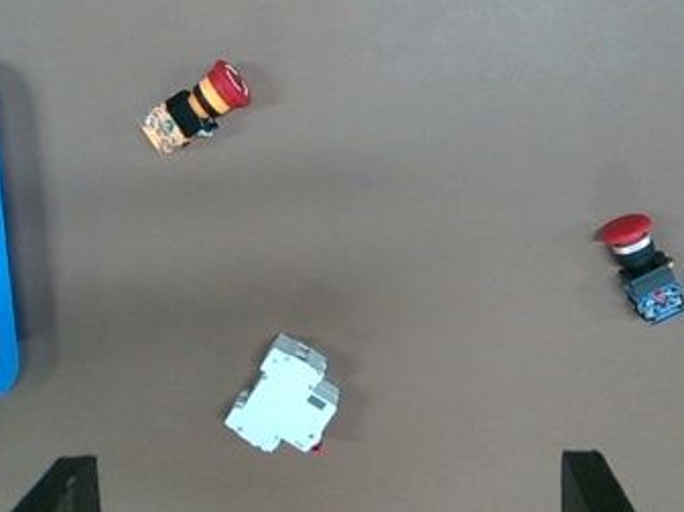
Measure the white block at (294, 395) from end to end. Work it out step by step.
True size ≈ 8.6 cm
Opposite edges: (260, 449), (322, 353)
Size in pixels = √((322 − 260)² + (449 − 353)²) = 114 px
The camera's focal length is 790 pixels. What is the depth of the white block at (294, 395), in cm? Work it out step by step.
Distance = focal length × true size / size in pixels = 790 × 8.6 / 114 = 59.6 cm
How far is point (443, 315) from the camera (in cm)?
61.7
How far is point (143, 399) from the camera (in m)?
0.63
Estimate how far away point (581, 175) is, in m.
0.60
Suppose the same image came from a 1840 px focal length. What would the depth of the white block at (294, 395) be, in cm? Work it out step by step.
Distance = focal length × true size / size in pixels = 1840 × 8.6 / 114 = 138.8 cm
